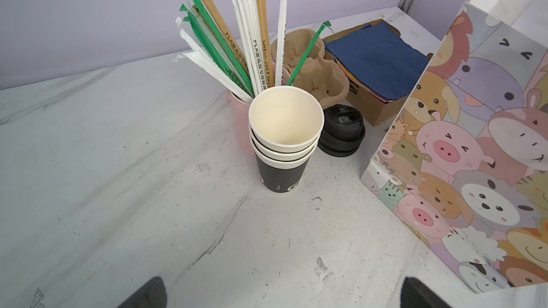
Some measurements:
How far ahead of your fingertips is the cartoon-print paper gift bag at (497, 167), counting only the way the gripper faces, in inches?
5.0 inches

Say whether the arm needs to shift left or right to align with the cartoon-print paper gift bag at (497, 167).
right

